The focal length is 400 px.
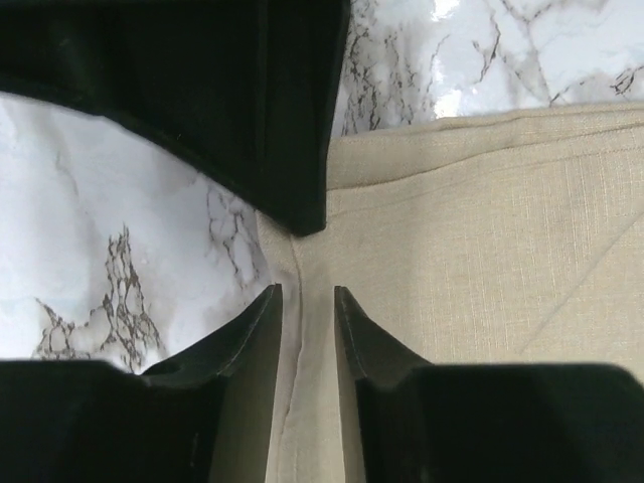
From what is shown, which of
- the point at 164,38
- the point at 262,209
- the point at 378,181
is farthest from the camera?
the point at 378,181

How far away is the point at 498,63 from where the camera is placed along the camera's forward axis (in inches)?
7.71

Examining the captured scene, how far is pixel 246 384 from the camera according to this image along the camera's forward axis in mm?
83

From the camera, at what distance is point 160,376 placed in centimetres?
6.7

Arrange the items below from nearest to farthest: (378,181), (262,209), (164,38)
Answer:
1. (164,38)
2. (262,209)
3. (378,181)

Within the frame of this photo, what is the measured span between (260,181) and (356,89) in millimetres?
101

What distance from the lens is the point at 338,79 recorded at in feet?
0.366

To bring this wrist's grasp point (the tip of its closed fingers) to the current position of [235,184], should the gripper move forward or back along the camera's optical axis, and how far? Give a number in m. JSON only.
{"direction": "back", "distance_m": 0.033}

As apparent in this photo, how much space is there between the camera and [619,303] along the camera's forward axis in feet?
0.671

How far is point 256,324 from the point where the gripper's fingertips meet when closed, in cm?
4.8

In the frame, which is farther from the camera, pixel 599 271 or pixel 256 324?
pixel 599 271

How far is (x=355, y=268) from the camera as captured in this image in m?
0.193

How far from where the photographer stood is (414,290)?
196 mm

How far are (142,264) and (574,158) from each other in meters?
0.225

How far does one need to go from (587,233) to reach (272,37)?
0.185 meters

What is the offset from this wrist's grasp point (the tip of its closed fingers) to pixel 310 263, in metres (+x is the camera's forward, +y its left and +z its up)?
(0.044, 0.001, 0.010)

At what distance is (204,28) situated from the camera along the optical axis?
9.2cm

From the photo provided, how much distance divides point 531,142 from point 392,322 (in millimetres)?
115

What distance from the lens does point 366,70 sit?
0.638ft

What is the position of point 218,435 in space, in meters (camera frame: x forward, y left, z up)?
(0.063, 0.017, -0.031)

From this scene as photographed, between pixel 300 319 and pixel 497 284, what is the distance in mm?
100

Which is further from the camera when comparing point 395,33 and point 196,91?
point 395,33

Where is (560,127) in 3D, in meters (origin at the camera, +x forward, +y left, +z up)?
(0.198, -0.120, 0.061)

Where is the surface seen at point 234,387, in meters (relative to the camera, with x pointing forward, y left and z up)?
(0.074, 0.017, -0.027)

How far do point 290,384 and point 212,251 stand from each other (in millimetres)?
77

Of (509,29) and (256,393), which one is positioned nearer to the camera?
(256,393)

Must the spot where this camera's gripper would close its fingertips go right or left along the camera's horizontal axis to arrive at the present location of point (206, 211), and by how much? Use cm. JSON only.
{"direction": "left", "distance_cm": 5.2}
